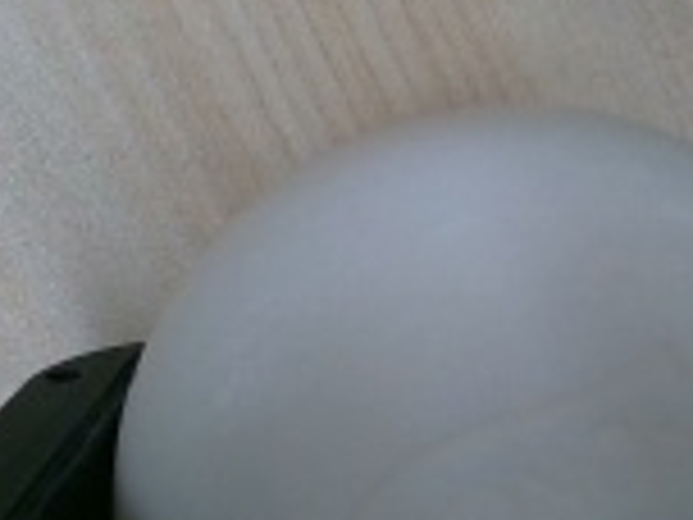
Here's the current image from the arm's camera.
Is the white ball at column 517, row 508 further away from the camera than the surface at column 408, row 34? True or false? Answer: False.
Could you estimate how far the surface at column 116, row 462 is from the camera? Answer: Around 8 centimeters.
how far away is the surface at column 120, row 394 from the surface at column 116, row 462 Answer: Around 1 centimeter.
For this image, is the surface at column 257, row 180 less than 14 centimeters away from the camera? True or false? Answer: True.
